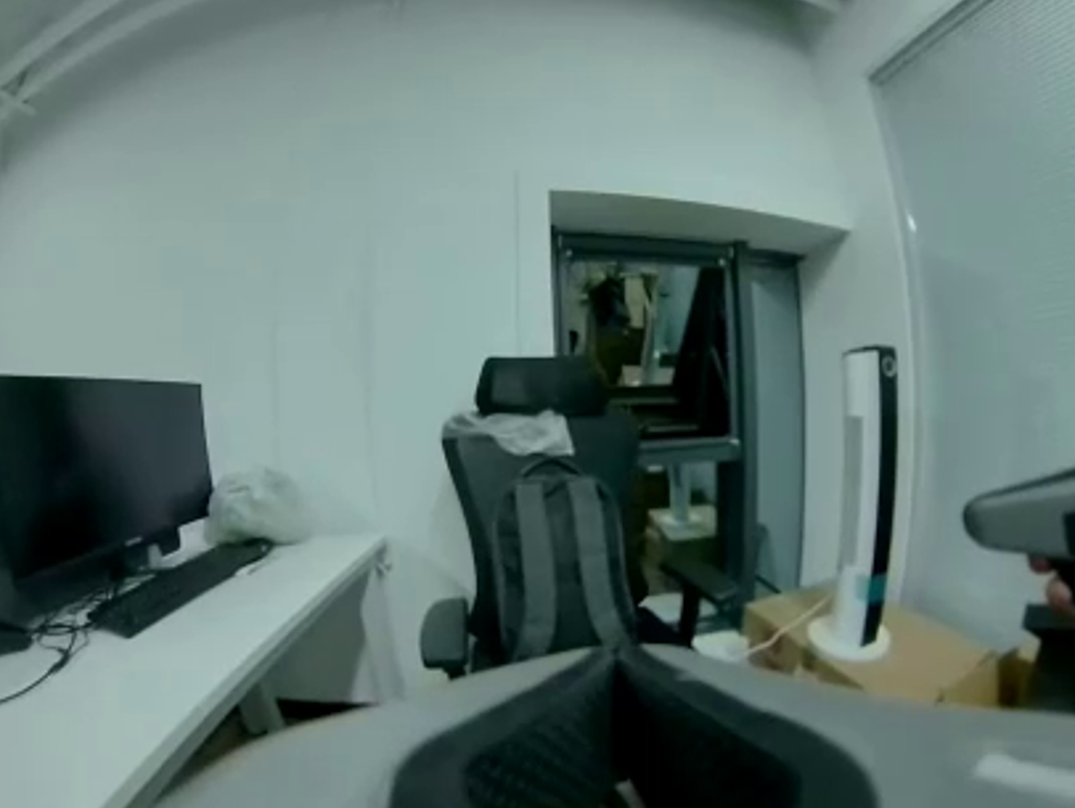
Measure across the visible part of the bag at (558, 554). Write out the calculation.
Real span ≈ 27.6 cm
Opposite edges: (497, 564), (622, 545)
Span in the image = √((622 − 497)² + (564 − 545)²) = 126 px
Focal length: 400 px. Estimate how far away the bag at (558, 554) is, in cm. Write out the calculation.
Distance = focal length × real span / span in the image = 400 × 27.6 / 126 = 87.6 cm
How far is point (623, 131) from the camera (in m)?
1.247
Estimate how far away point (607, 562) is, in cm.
84.9
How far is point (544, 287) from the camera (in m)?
1.275
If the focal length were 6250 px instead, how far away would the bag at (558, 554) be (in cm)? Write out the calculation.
Distance = focal length × real span / span in the image = 6250 × 27.6 / 126 = 1369.0 cm
